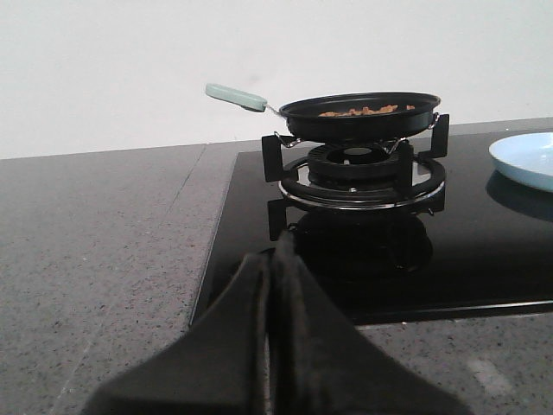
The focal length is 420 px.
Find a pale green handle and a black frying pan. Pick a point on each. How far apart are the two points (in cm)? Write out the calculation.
Pale green handle: at (251, 101), depth ~ 43.2 cm
Black frying pan: at (306, 124), depth ~ 40.2 cm
Difference across the image ~ 6.1 cm
Depth difference = 43.2 - 40.2 = 3.0 cm
Distance = sqrt(difference across the image**2 + depth difference**2) = sqrt(6.1**2 + 3.0**2) = 6.8 cm
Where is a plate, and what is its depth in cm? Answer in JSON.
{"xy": [523, 157], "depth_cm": 47.8}
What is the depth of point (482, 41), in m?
0.69
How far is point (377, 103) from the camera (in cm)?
51.6
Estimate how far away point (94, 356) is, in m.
0.24
